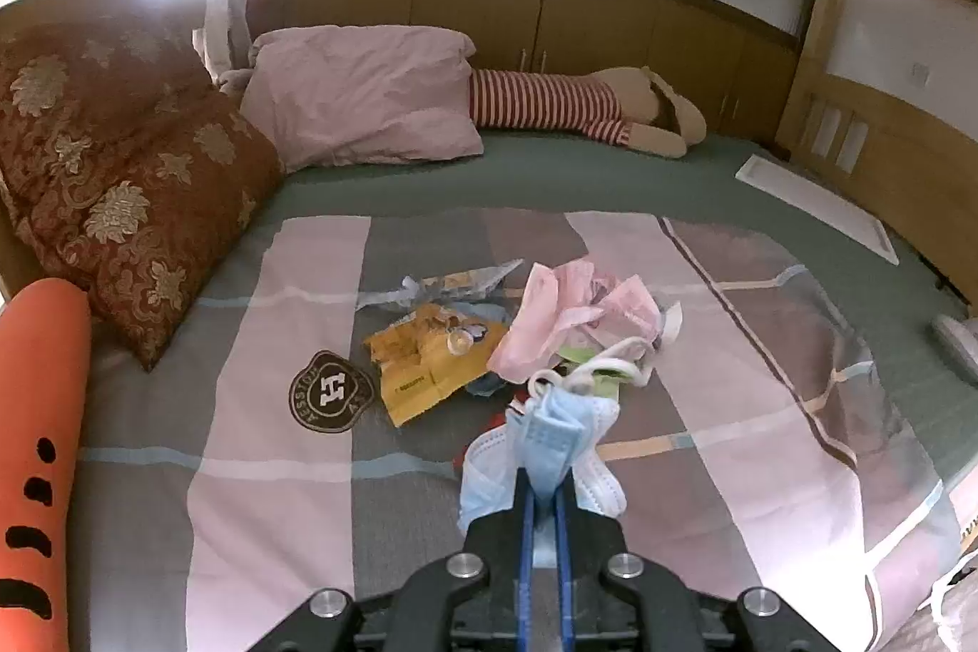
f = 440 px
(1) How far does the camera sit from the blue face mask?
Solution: roughly 0.120 meters
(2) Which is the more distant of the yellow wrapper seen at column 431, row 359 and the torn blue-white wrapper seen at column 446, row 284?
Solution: the torn blue-white wrapper
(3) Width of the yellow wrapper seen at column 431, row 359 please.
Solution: roughly 0.090 meters
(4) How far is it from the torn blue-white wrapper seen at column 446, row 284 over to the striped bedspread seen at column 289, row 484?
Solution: roughly 0.240 meters
